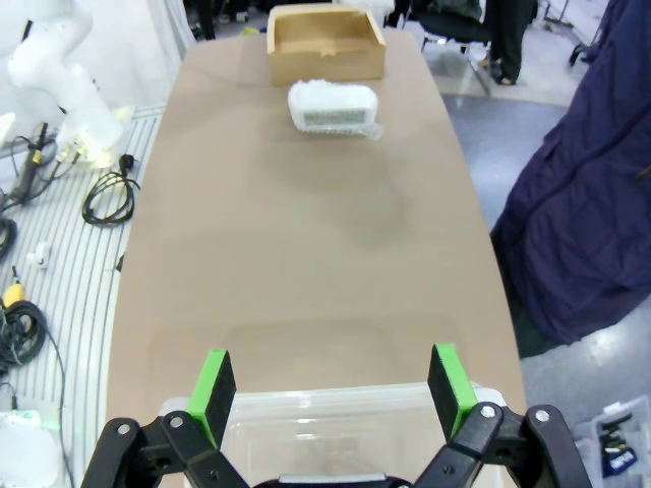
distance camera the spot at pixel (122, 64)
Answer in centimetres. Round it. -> approximately 154 centimetres
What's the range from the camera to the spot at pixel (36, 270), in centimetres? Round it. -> approximately 70 centimetres
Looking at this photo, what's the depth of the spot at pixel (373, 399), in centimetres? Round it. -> approximately 45 centimetres
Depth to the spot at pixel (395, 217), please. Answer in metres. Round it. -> approximately 0.58 metres
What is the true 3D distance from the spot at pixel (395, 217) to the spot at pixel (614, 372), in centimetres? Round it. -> approximately 154 centimetres
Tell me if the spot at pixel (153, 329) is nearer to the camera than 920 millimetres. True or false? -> true
